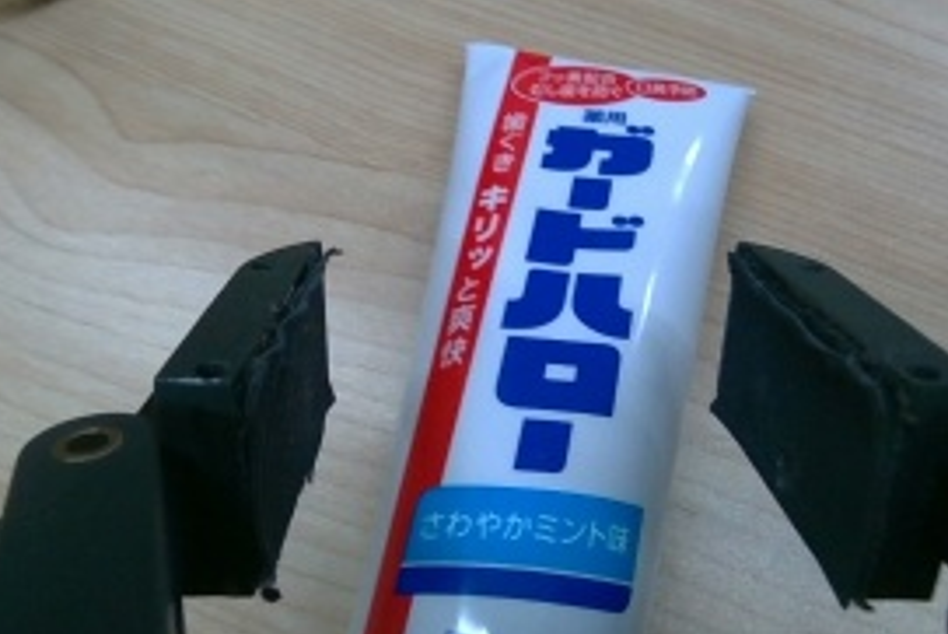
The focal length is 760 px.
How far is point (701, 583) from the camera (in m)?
0.129
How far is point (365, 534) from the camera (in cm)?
13.3
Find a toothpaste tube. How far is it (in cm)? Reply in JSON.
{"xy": [515, 555], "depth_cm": 9.8}
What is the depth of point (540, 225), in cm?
13.0
